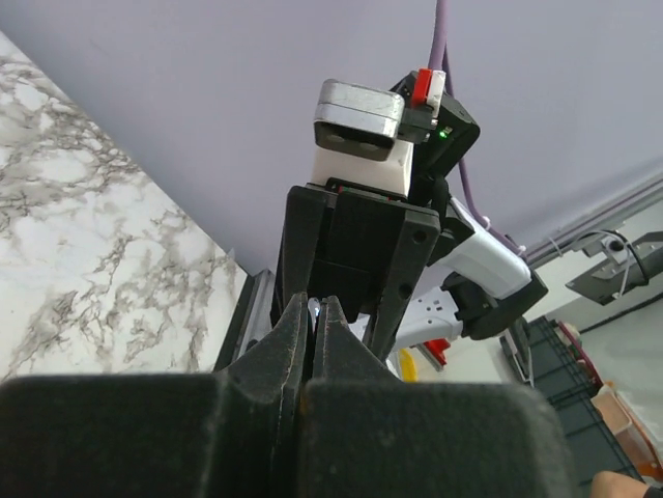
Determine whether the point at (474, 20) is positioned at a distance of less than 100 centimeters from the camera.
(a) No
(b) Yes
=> b
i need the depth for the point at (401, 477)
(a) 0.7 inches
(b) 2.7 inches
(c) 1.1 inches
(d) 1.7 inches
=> c
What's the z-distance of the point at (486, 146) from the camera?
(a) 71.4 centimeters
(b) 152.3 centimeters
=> a
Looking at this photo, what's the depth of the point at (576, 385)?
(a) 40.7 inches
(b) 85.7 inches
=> b
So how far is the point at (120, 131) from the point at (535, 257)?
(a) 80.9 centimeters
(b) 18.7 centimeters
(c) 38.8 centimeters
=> a
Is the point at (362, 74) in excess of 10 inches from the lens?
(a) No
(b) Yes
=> b
